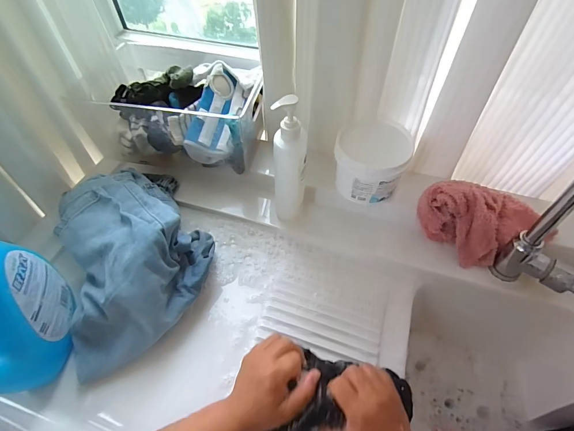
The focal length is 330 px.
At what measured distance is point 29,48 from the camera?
20.85 inches

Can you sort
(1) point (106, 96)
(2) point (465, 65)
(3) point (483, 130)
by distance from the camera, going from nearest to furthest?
(2) point (465, 65)
(3) point (483, 130)
(1) point (106, 96)

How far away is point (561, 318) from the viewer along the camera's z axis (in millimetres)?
546

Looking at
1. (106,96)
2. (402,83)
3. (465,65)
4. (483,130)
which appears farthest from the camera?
(106,96)

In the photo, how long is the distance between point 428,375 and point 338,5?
638 mm

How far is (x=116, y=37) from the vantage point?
82.2 centimetres

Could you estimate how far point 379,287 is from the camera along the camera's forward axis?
1.877 ft

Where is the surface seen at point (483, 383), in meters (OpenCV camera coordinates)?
(0.360, 0.307, 0.612)

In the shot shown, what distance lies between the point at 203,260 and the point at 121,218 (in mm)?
153

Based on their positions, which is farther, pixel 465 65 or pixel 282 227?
pixel 282 227

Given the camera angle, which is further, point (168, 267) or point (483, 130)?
point (483, 130)

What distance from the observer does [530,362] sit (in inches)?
23.14

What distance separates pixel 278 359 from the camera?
0.415 metres

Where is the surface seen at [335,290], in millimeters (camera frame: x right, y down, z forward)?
(81, 126, 564)

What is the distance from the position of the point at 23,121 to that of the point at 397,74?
0.635 meters

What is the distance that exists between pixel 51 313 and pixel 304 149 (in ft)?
1.430

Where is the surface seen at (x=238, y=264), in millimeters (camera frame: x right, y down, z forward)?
(-85, 86, 592)

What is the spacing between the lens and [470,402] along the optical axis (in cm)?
59.7

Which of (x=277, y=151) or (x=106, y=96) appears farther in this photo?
(x=106, y=96)

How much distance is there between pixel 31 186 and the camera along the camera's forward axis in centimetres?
64.8

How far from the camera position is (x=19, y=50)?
52.2 centimetres

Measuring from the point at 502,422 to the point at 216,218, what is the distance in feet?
2.059

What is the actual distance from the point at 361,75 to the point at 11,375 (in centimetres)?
65.9
